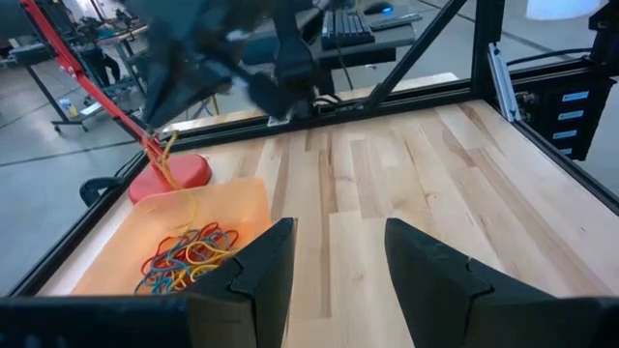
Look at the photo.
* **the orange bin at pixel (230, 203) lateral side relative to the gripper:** left
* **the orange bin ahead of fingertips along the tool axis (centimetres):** 30.5
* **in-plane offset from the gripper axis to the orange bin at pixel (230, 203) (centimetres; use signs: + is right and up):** (-12.6, -13.0)
